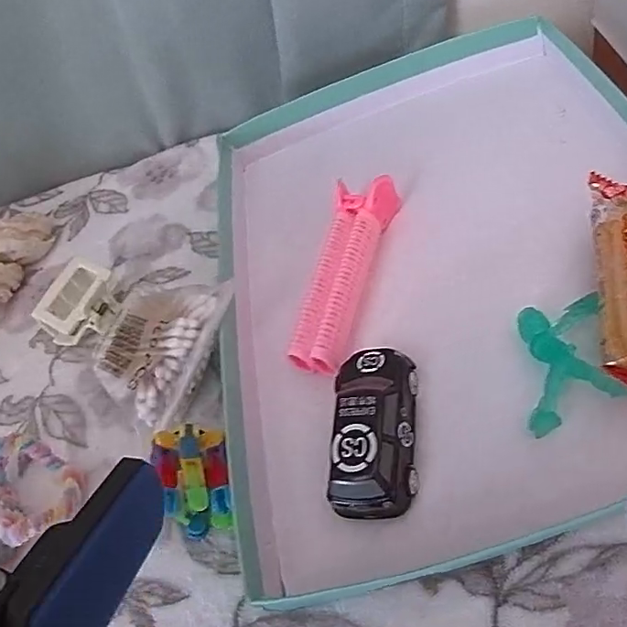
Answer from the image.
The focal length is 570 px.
Does a band rising from the image's bottom edge touch the black toy car before it touches the pink hair roller? yes
Which is safer from a crop that removes the top part of the photo, the black toy car or the pink hair roller? the black toy car
